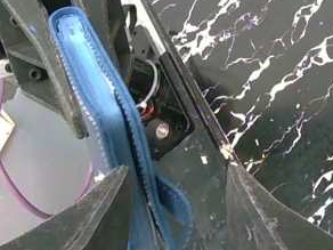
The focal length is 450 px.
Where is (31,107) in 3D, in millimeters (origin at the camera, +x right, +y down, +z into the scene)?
(-233, -30, 782)

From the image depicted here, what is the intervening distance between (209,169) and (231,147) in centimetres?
3.6

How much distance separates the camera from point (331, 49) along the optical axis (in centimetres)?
41.8

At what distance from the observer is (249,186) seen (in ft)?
0.397

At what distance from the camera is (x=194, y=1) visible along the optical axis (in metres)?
0.569

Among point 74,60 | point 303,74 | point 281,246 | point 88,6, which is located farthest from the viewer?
point 303,74

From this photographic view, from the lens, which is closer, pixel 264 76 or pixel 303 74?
pixel 303 74

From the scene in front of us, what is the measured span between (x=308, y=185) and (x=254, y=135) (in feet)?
0.258

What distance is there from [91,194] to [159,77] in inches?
17.43

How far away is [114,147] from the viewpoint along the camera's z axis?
14.3cm

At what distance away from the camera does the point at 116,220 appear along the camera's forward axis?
11.5 cm

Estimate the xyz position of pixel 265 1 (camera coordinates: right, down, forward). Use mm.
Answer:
(109, -136, 489)

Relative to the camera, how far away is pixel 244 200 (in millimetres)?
111

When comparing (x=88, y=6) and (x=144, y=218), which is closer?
(x=144, y=218)

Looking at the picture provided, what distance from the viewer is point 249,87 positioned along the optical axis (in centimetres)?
47.2

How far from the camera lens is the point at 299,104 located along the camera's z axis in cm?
42.5

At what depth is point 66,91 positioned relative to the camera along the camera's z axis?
18.5cm

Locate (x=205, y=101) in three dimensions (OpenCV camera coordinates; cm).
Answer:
(4.5, -2.7, 50.7)

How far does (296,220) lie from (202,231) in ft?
1.239

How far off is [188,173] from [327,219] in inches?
6.60

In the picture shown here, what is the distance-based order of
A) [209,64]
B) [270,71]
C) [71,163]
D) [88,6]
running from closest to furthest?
[88,6], [270,71], [209,64], [71,163]

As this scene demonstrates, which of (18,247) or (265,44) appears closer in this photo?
(18,247)

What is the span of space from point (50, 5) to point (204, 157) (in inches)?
11.57
